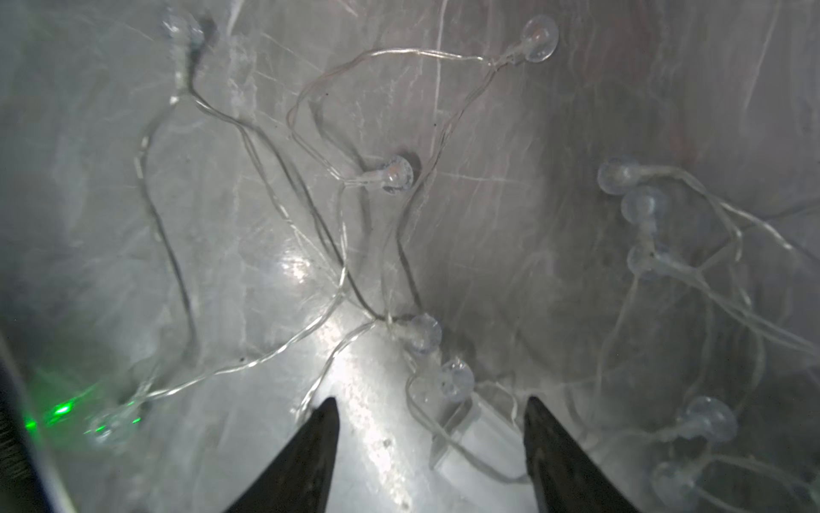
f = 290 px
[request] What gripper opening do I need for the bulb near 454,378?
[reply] 1.8 centimeters
